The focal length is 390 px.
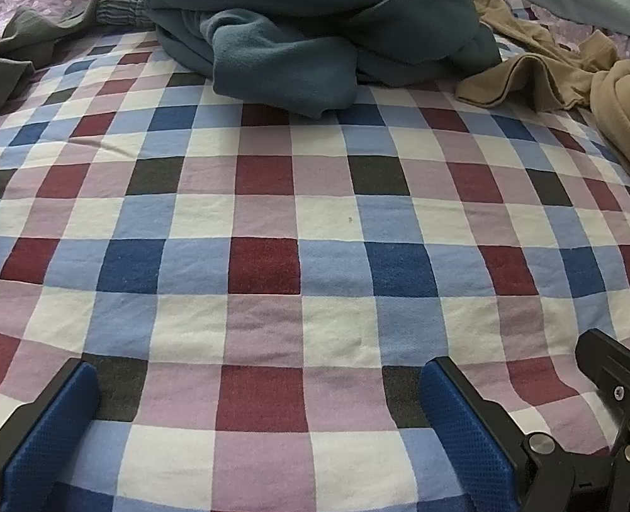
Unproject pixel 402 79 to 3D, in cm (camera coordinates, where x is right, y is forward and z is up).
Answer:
(5.7, 21.8, 10.7)

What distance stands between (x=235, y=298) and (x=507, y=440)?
3.65 inches

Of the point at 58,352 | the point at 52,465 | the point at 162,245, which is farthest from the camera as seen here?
the point at 162,245

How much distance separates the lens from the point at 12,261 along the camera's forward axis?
0.415 feet

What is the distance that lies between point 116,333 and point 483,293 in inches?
5.17

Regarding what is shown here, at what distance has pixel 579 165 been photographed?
198mm

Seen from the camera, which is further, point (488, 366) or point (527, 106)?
point (527, 106)

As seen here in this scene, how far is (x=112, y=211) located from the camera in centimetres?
14.8

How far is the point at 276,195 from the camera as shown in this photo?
6.21 inches

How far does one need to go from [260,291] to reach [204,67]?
6.64 inches

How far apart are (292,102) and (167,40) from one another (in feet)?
0.507

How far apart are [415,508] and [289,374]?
0.053m

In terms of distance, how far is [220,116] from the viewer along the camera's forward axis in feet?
0.632

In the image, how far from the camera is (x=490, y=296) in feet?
0.448

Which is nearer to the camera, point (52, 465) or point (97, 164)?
point (52, 465)

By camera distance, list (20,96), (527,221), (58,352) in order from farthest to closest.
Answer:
(20,96)
(527,221)
(58,352)

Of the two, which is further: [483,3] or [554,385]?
[483,3]

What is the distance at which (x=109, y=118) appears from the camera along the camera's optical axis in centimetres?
19.3

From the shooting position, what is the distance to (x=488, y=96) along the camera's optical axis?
0.216 meters

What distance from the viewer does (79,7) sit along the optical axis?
0.298 m

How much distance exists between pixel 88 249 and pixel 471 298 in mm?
149

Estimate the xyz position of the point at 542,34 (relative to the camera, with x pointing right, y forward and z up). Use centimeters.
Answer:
(28.2, 34.7, 25.4)

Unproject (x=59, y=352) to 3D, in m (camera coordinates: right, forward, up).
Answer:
(-0.083, 0.104, -0.033)
